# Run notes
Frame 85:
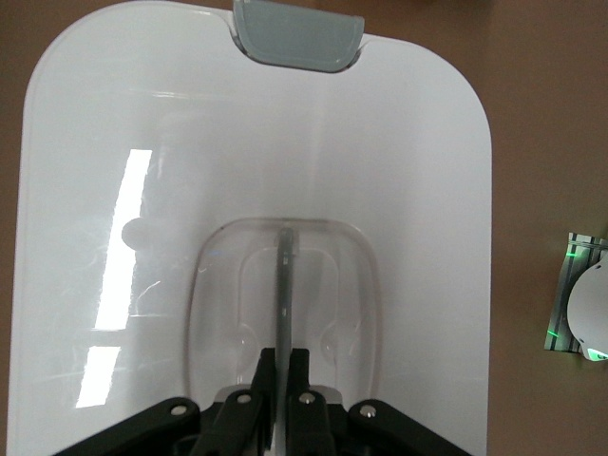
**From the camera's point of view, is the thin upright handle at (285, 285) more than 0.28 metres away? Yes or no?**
no

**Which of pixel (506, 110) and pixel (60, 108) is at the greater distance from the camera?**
The more distant is pixel (506, 110).

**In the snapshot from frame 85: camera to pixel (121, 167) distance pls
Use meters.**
That's 0.175 metres.

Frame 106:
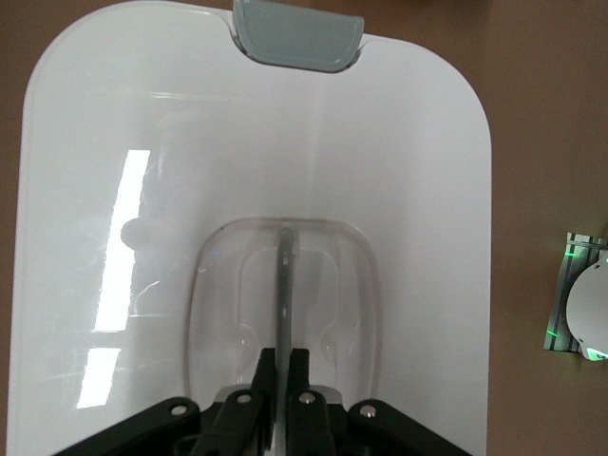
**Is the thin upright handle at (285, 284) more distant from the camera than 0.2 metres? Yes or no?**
no

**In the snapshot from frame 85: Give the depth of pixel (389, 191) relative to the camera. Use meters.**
0.198 metres.

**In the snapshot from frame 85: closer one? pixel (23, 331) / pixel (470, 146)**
Going with pixel (23, 331).

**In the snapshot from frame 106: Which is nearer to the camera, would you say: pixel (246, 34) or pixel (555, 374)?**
Pixel (246, 34) is closest.

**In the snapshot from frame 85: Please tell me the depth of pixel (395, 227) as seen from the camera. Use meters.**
Depth: 0.200 metres.

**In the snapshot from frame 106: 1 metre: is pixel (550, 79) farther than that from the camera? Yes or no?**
no

